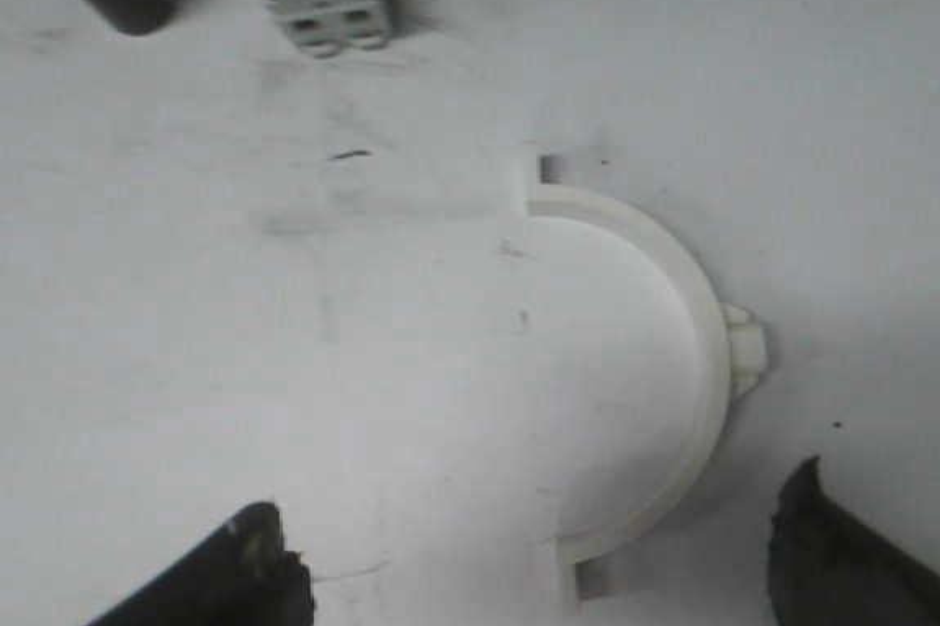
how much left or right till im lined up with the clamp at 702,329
Right 5.8 cm
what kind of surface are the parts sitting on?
They're on a plain whitish surface with some dark scuffs and marks.
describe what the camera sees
A white half-ring part with a tab at each end lies between two dark gripper fingers, with a grey blocky part and a dark rounded object partly in view at the top.
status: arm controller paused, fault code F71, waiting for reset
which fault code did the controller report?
The controller reported fault code F71.
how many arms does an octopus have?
Eight arms
